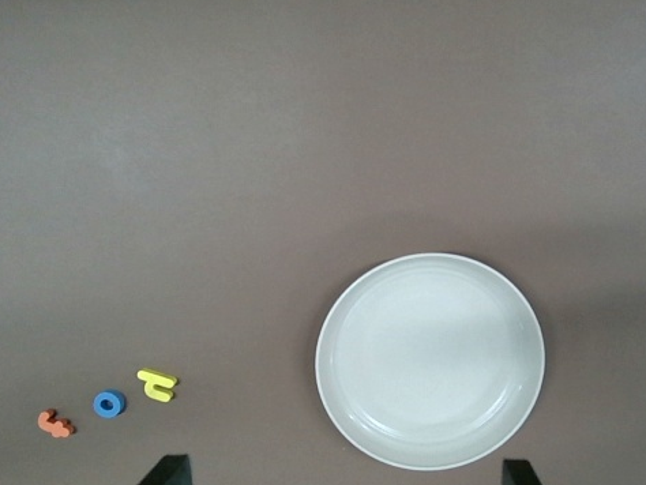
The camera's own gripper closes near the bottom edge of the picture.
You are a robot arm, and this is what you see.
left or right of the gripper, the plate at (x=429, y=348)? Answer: right
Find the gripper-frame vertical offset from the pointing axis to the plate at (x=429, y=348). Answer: down 3.8 cm
